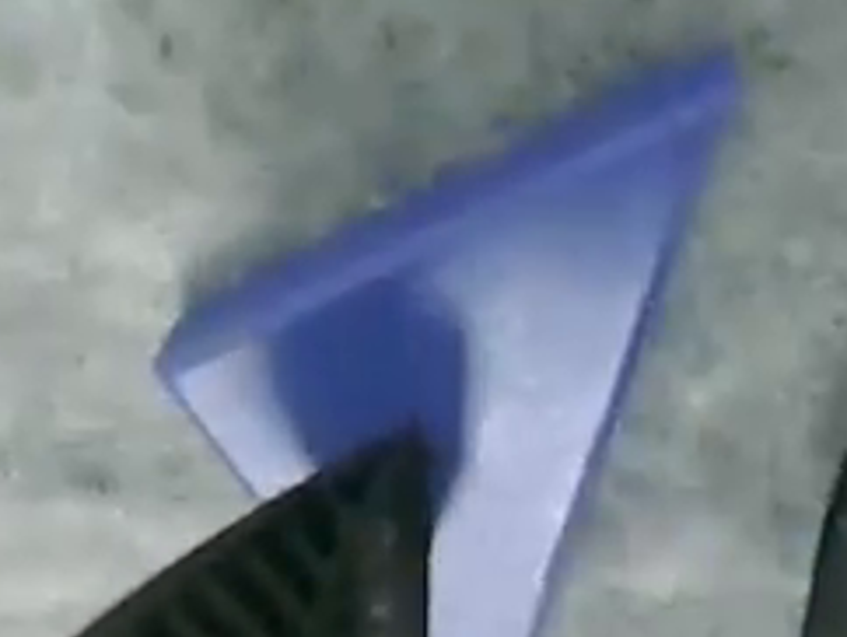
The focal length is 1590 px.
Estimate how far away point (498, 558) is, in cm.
12.6
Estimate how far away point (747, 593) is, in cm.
12.5
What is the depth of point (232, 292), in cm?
11.7
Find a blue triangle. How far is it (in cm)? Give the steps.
Position in the image: (477, 313)
Endpoints: (243, 281), (614, 420)
Size in pixels = sqrt((614 - 243)**2 + (420 - 281)**2) = 396 px
True size ~ 2.9 cm
Depth = focal length * true size / size in pixels = 1590 * 2.9 / 396 = 11.6 cm
